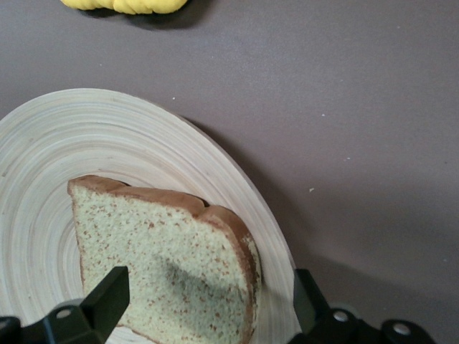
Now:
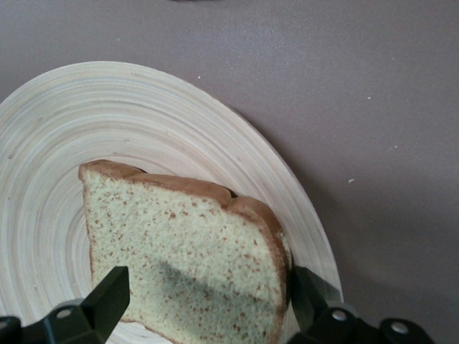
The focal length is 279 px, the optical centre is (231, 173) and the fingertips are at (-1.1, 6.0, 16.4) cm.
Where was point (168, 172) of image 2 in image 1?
[148, 185]
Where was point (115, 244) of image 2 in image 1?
[102, 253]
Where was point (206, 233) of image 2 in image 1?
[181, 241]
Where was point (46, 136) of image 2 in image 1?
[36, 155]
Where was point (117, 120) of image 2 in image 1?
[100, 139]
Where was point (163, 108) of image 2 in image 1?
[140, 129]
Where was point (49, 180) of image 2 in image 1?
[41, 195]
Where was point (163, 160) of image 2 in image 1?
[142, 175]
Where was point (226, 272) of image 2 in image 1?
[201, 275]
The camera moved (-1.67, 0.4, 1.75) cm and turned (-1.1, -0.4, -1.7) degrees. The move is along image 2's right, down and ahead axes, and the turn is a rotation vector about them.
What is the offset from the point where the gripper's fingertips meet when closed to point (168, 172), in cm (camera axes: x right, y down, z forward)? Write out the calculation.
In image 1: (148, 185)
Lens distortion: small
Without the rotation = (148, 185) rotated by (1.1, 0.4, 1.7) degrees = (150, 177)
Disparity in x = 150 - 168 = -18 px
Pixels from centre = 150 - 231 = -81 px
Depth = (focal length * move right - pixels from centre * move ahead) / disparity = (279 * (-1.67) - (-81) * 1.75) / (-18) = (-465.93 - (-141.75)) / (-18) = -324.18 / (-18) = 18.0 cm
Right of the camera = (x - centre x) * depth / focal length = (168 - 231) * 18.0 / 279 = -4.1 cm
Down from the camera = (y - centre y) * depth / focal length = (172 - 173) * 18.0 / 279 = -0.1 cm
Offset = (right, down, depth) - fingertips = (-4.1, -0.1, 18.0) - (-1.1, 6.0, 16.4) = (-3.0, -6.1, 1.6) cm
Between the fingers? no
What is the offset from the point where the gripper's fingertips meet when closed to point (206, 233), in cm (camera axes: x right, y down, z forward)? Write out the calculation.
In image 1: (181, 241)
Lens distortion: small
Without the rotation = (181, 241) rotated by (1.1, 0.4, 1.7) degrees = (181, 234)
Disparity in x = 181 - 206 = -25 px
Pixels from centre = 181 - 231 = -50 px
Depth = (focal length * move right - pixels from centre * move ahead) / disparity = (279 * (-1.67) - (-50) * 1.75) / (-25) = (-465.93 - (-87.5)) / (-25) = -378.43 / (-25) = 15.1 cm
Right of the camera = (x - centre x) * depth / focal length = (206 - 231) * 15.1 / 279 = -1.4 cm
Down from the camera = (y - centre y) * depth / focal length = (233 - 173) * 15.1 / 279 = 3.2 cm
Offset = (right, down, depth) - fingertips = (-1.4, 3.2, 15.1) - (-1.1, 6.0, 16.4) = (-0.3, -2.8, -1.3) cm
Between the fingers? no
